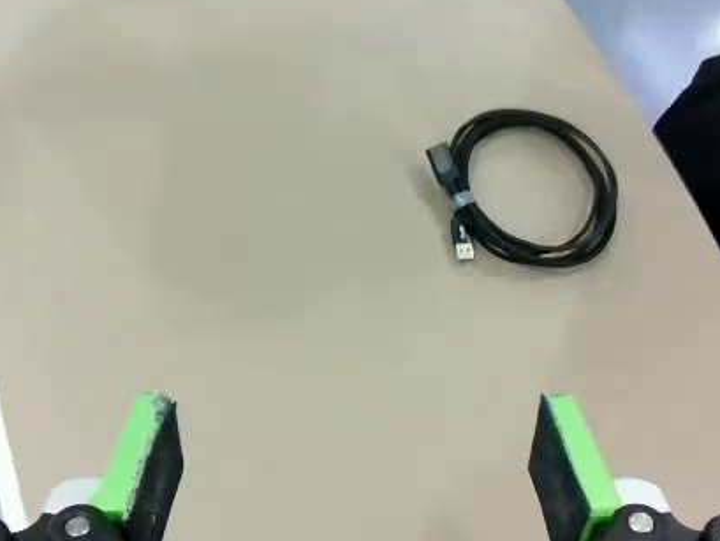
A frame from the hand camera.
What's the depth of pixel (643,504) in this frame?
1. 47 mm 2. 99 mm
2
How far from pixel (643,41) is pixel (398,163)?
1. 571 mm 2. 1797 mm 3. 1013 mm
2
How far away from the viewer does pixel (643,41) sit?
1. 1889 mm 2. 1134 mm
1
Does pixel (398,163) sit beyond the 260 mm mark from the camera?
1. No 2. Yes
2
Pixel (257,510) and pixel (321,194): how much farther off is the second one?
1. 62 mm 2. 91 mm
2
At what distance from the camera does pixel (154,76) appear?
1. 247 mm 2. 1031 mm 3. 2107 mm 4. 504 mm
4
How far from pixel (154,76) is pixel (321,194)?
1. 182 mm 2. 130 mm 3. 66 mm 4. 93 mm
1
